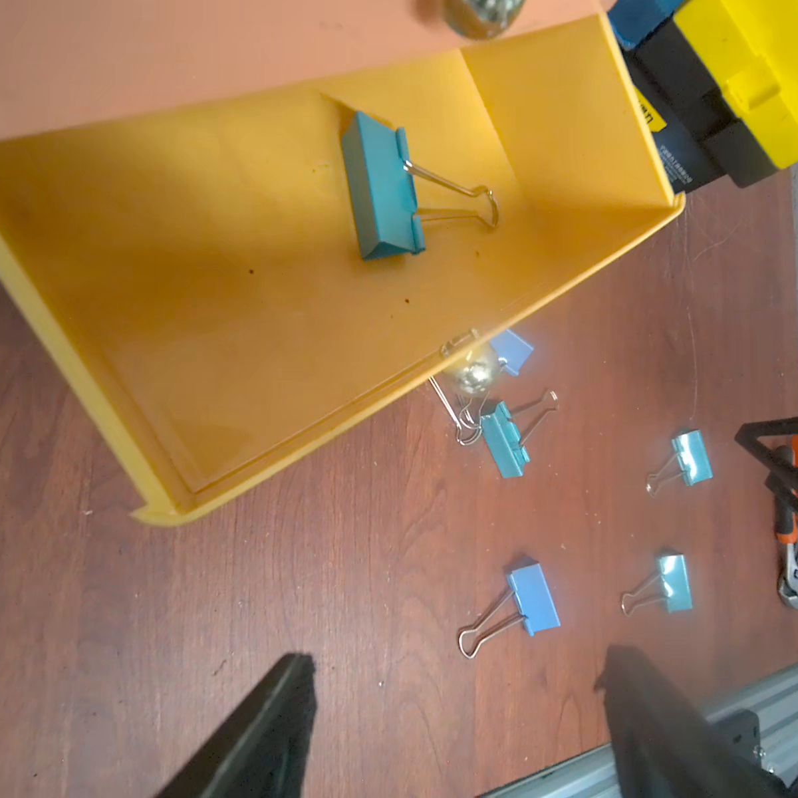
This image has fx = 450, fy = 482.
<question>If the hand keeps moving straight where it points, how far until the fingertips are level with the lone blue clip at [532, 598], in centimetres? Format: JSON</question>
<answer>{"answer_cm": 18}</answer>
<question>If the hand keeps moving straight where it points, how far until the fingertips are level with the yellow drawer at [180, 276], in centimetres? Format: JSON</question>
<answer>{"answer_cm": 10}</answer>
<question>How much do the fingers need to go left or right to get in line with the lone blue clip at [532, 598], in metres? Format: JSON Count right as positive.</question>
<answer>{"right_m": 0.05}</answer>
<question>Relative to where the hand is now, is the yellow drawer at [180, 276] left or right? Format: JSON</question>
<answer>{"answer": "left"}</answer>
